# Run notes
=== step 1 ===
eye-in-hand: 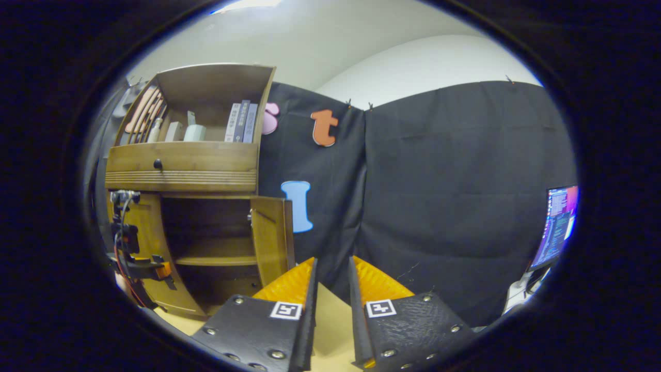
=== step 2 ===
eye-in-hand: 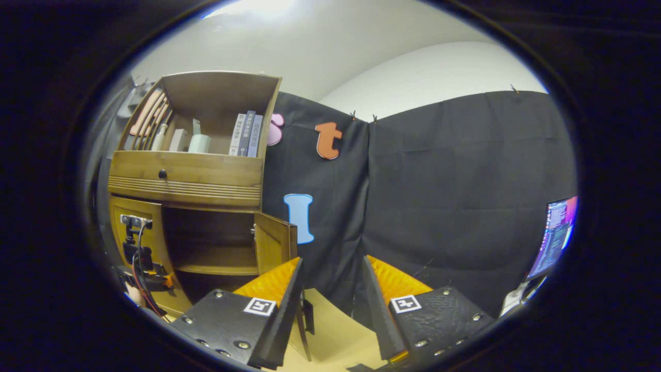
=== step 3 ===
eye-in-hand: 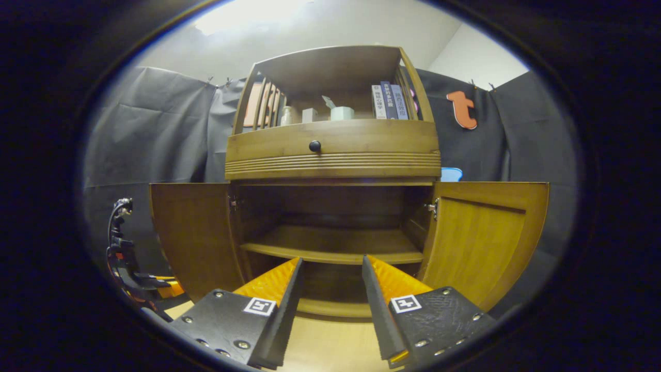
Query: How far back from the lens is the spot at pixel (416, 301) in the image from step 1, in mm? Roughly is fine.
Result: roughly 55 millimetres
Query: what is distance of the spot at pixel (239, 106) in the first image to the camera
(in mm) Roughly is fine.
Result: roughly 350 millimetres
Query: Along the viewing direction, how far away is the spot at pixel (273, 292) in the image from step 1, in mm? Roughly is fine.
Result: roughly 72 millimetres
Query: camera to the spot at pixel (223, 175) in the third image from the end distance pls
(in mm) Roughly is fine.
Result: roughly 210 millimetres
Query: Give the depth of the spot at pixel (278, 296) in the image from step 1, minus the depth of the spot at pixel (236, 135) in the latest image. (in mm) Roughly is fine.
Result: -200 millimetres
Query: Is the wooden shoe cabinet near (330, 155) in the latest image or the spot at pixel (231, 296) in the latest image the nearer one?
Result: the spot at pixel (231, 296) in the latest image
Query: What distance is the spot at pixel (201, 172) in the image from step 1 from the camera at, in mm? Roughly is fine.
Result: roughly 190 millimetres
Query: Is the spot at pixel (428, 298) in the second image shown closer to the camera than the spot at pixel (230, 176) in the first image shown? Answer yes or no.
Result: yes
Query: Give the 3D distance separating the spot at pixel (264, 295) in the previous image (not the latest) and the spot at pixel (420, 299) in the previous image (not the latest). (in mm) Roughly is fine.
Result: roughly 89 millimetres
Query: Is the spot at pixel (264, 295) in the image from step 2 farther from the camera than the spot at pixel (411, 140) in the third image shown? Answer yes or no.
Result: no
